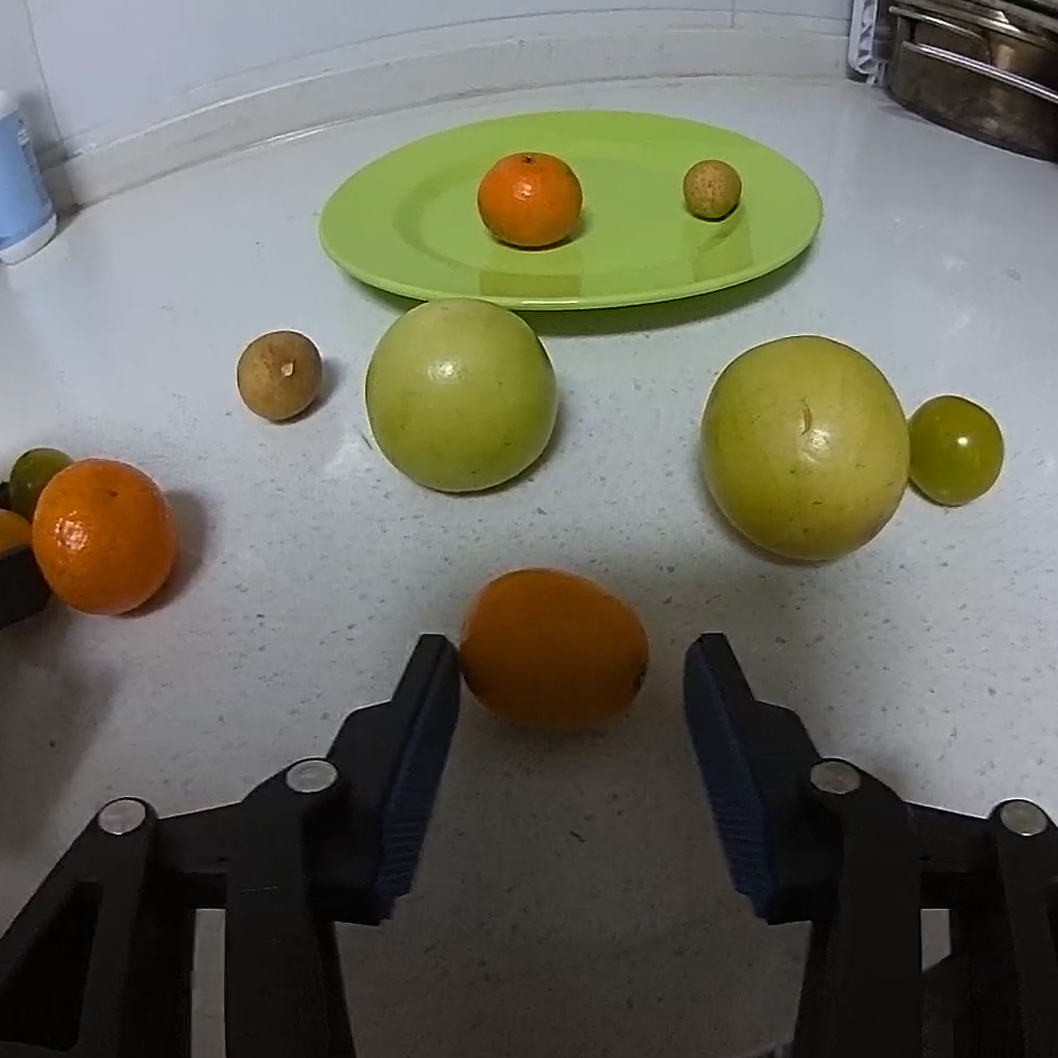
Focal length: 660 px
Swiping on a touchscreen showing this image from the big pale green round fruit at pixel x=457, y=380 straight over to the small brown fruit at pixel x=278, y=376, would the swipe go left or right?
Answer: left
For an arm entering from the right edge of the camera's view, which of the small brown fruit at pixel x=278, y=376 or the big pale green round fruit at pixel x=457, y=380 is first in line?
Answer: the big pale green round fruit
